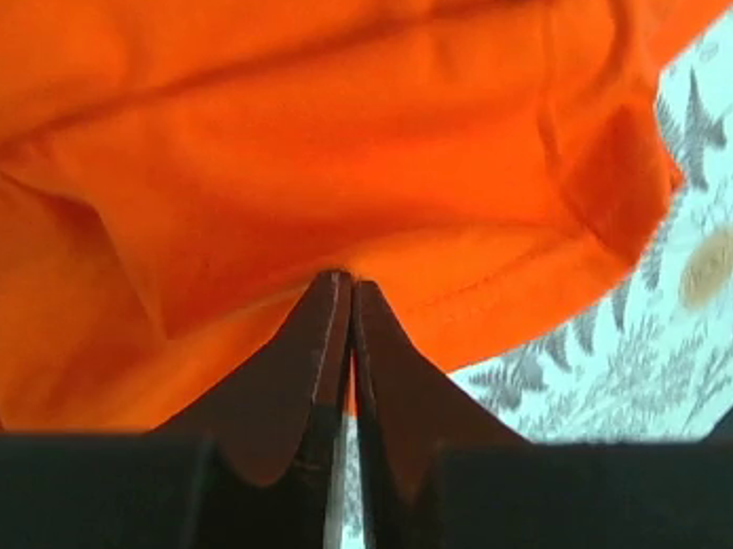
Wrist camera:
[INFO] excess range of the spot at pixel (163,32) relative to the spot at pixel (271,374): 3.0 inches
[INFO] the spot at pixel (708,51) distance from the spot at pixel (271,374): 10.0 inches
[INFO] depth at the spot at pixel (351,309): 5.0 inches
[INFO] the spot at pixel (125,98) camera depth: 7.1 inches
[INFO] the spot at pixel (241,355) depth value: 7.6 inches
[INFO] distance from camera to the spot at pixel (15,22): 6.0 inches
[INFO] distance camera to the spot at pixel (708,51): 11.6 inches
